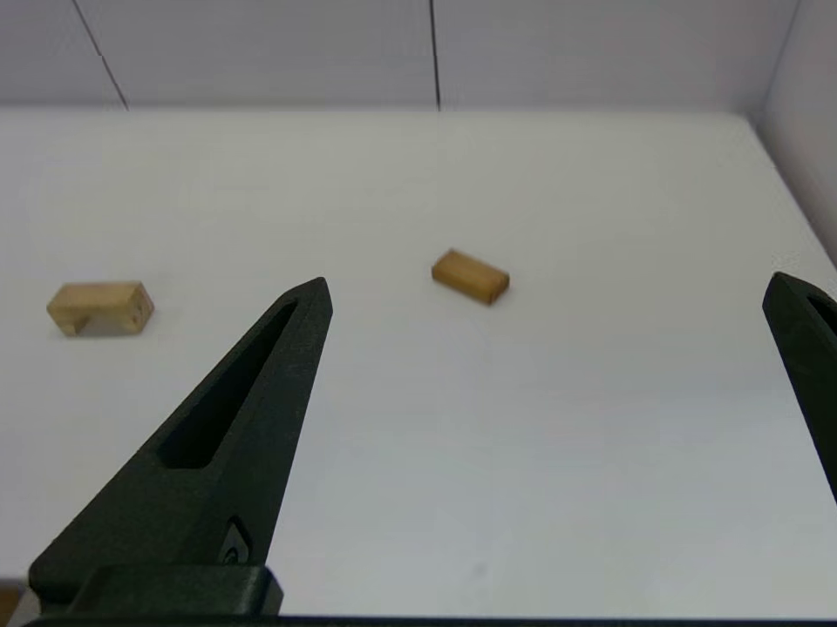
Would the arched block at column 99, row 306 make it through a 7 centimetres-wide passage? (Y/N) Y.
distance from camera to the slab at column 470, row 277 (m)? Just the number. 0.444
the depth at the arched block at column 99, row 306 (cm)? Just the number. 41.0
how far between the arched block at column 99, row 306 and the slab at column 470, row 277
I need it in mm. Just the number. 274
